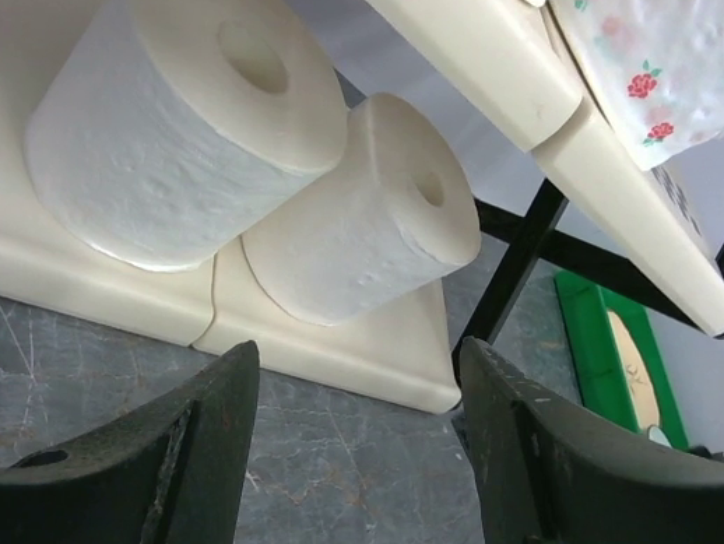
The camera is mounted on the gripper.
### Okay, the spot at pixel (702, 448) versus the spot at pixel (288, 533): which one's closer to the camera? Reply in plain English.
Measured from the camera, the closer of the spot at pixel (702, 448) and the spot at pixel (288, 533) is the spot at pixel (288, 533).

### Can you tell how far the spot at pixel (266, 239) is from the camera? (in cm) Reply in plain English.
The spot at pixel (266, 239) lies at roughly 30.7 cm from the camera.

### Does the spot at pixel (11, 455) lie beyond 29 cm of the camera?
No.

